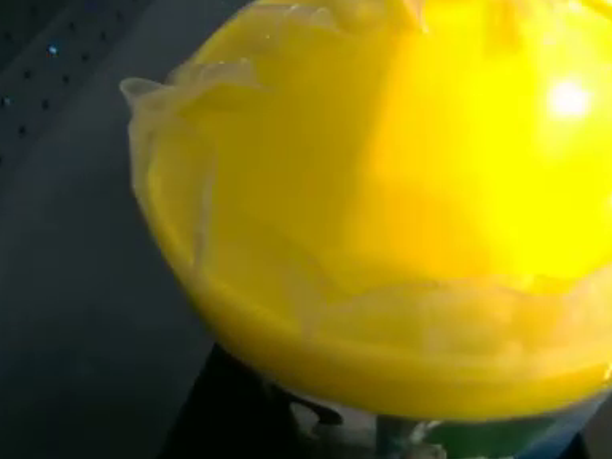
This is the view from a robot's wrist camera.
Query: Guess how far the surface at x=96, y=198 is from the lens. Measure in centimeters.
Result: 33 cm
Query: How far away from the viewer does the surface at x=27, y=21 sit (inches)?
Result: 13 in
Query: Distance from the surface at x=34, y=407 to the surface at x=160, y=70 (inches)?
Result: 10 in
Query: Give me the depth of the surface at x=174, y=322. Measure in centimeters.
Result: 28 cm
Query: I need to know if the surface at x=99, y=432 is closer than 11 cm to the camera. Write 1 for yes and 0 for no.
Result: 0
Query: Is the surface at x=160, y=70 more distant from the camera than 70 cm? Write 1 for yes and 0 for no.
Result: 0
